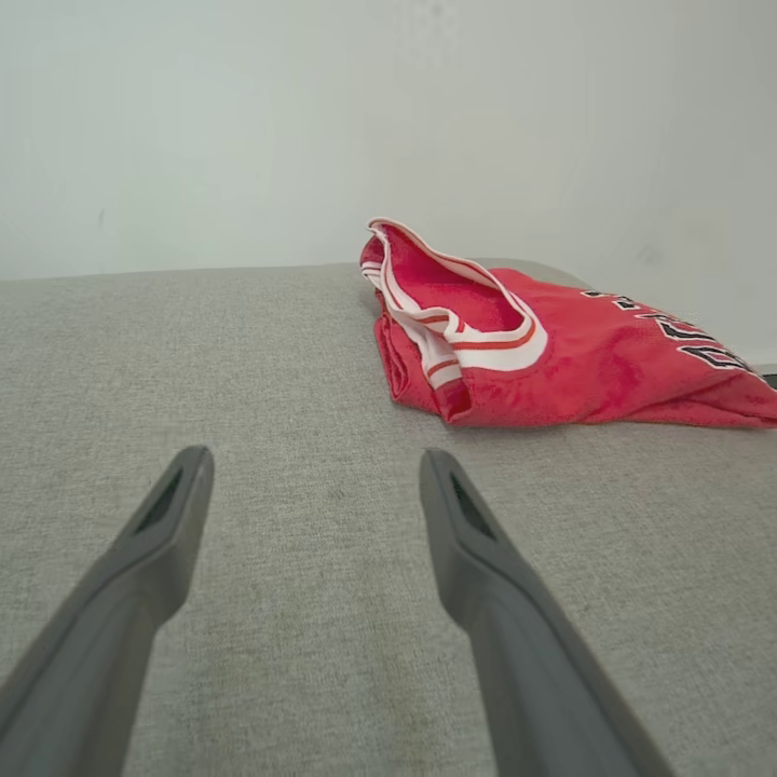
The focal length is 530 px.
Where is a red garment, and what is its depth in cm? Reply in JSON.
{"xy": [513, 352], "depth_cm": 23.9}
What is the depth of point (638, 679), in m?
0.17
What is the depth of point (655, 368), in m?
0.26
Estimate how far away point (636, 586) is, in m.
0.19
